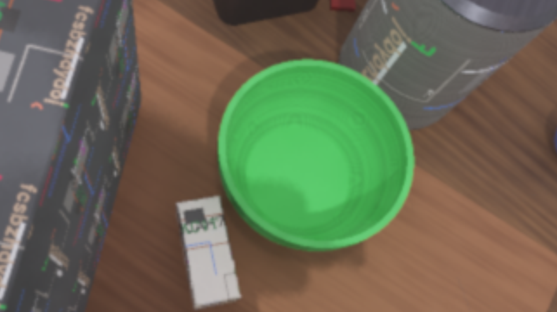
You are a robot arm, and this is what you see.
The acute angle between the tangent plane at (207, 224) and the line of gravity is 90°.
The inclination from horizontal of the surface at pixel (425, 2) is 90°.
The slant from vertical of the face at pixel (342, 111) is 26°.
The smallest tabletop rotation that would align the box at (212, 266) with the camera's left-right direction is 77°.
